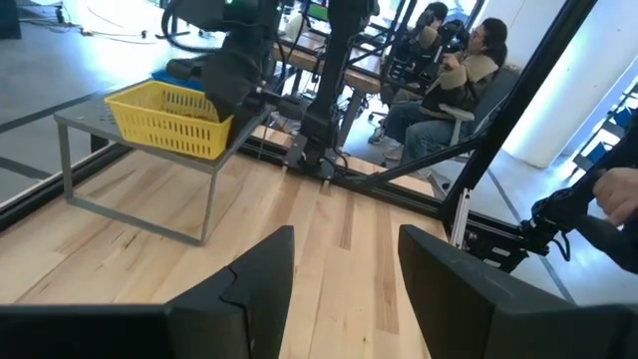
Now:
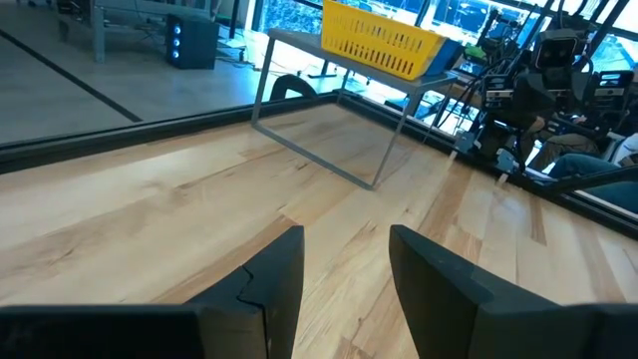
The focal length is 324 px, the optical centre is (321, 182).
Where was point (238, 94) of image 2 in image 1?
[67, 72]
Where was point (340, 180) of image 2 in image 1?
[171, 245]
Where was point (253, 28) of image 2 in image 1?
out of view
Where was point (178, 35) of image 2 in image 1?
out of view
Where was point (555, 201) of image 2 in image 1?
[367, 194]
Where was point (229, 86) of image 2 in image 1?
[51, 62]
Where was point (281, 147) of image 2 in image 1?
[106, 221]
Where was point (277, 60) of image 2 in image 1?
[111, 20]
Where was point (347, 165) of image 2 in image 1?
[178, 220]
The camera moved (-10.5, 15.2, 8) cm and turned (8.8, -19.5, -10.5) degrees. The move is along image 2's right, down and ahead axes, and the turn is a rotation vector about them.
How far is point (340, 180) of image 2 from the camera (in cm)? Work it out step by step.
In image 1: (171, 245)
Lens distortion: small
Corrected for the turn = (171, 245) rotated by (-8.8, 19.5, 10.5) degrees = (275, 273)
Disparity in y = 273 - 180 = 93 px
Pixels from centre = 273 - 182 = 91 px
Depth = (focal length * move down - pixels from centre * move ahead) / disparity = (324 * 15.2 - 91 * 8) / 93 = (4924.8 - 728) / 93 = 4196.8 / 93 = 45.1 cm
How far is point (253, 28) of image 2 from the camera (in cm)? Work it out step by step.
In image 1: out of view, so can't triangulate
Depth ≈ 523.8 cm
